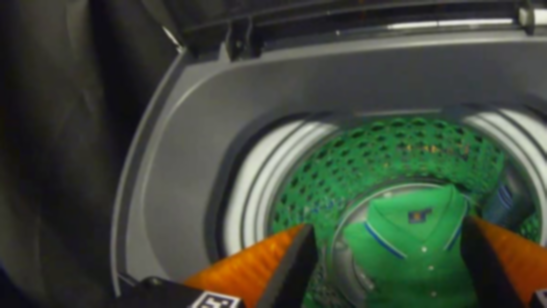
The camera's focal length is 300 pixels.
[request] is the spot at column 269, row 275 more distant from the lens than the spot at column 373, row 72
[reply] No.
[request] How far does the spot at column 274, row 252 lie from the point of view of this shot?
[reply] 0.134 m.
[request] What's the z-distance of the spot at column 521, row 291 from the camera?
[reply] 0.065 m.
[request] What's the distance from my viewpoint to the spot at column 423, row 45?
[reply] 0.179 m.
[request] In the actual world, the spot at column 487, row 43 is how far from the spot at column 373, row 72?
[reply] 0.092 m.
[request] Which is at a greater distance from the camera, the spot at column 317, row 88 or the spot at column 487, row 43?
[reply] The spot at column 317, row 88.
